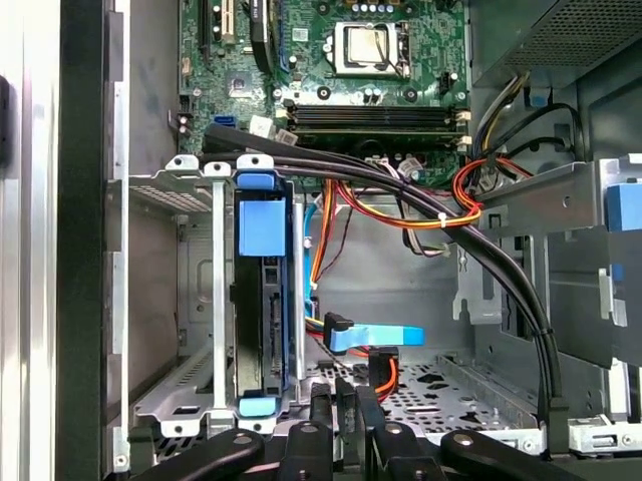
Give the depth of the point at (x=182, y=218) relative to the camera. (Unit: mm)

About 332 mm from the camera.

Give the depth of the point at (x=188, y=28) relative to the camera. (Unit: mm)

About 328 mm from the camera.

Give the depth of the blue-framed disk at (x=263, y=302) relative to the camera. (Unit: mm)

About 189 mm from the camera.

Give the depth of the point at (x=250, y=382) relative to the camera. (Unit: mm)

About 185 mm from the camera.

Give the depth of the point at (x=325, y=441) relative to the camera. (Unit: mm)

About 102 mm from the camera.

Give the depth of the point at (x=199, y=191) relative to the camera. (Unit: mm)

About 227 mm from the camera.

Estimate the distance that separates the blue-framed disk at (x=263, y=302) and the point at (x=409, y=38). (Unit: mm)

Straight line: 272 mm.

